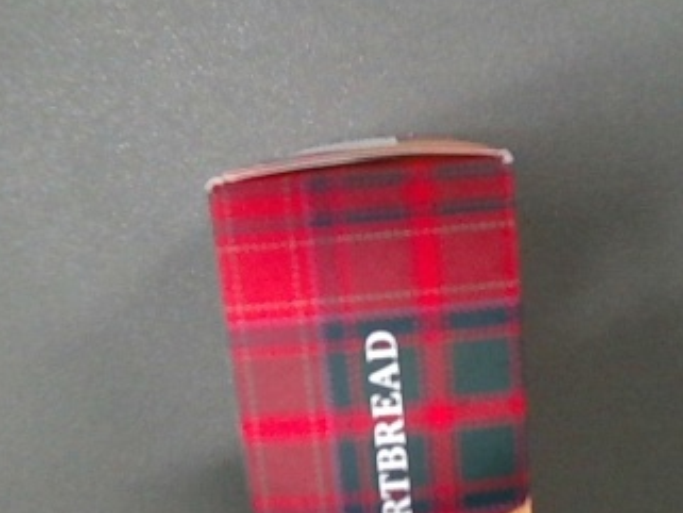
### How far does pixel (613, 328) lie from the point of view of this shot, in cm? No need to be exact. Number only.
21

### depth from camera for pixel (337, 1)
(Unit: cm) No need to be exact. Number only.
20

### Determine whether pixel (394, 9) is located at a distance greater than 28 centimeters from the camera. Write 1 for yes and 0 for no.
0

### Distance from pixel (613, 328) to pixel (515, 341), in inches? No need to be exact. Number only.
4

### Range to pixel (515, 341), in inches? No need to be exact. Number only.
4

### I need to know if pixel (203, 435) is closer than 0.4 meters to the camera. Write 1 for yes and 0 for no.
1

